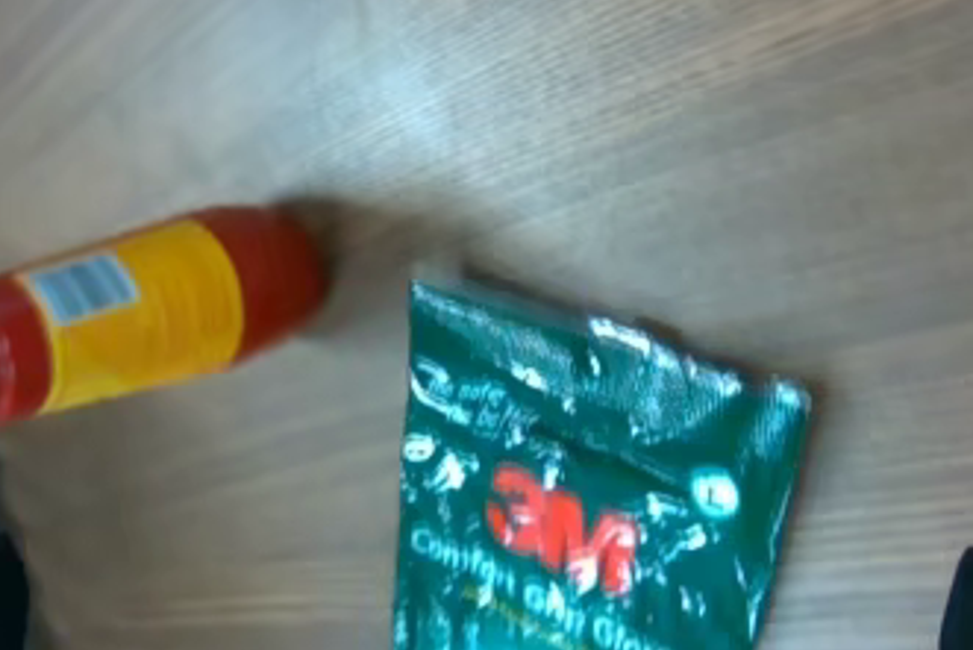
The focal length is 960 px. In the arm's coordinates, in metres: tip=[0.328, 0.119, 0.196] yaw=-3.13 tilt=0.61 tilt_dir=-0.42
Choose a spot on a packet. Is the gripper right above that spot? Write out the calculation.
Packet: pixel (601, 451)
Going straight down, the gripper lands at: (882, 252)
Error right in the image ≈ -0.078 m
Error up in the image ≈ -0.072 m
Image right, in the arm's axes = (cos(yaw), sin(yaw)) = (cos(-3.13), sin(-3.13)) = (-1.000, -0.012)
Image up, in the arm's axes = (-sin(yaw), cos(yaw)) = (0.012, -1.000)
Move = error right × image right + error up × image up = -0.078 × (-1.000, -0.012) + (-0.072) × (0.012, -1.000) = (0.077, 0.073) m
Target = tip + move = (0.328, 0.119) + (0.077, 0.073) = (0.405, 0.192) m
Length of the move = √(0.077² + 0.073²) = 0.106 m
Lined up (within 0.02 m)? 0.106 ≥ 0.02, so no
